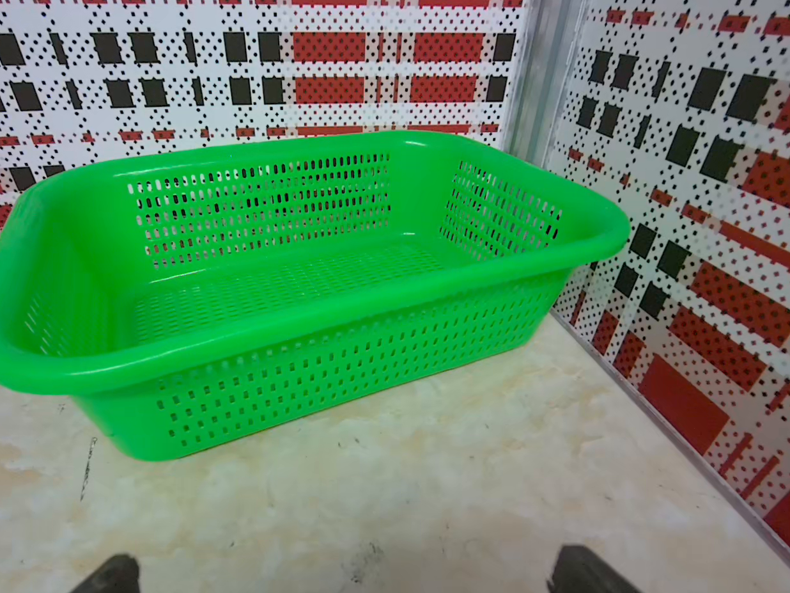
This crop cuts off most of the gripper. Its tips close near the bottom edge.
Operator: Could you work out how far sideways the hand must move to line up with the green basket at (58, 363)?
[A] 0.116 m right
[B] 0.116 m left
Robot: [B] 0.116 m left
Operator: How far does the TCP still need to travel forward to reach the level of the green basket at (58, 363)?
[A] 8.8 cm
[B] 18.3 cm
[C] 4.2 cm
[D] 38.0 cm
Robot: [A] 8.8 cm
